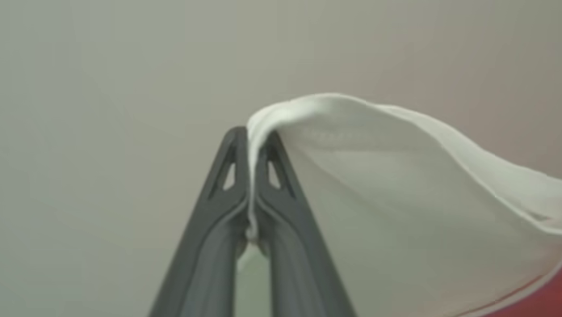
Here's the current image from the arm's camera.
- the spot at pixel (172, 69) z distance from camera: 32.9 centimetres.
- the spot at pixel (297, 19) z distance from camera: 33.8 centimetres.
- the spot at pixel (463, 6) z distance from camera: 35.9 centimetres.
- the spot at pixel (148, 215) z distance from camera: 36.6 centimetres.
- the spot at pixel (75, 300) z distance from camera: 37.0 centimetres.
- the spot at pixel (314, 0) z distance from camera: 33.5 centimetres.
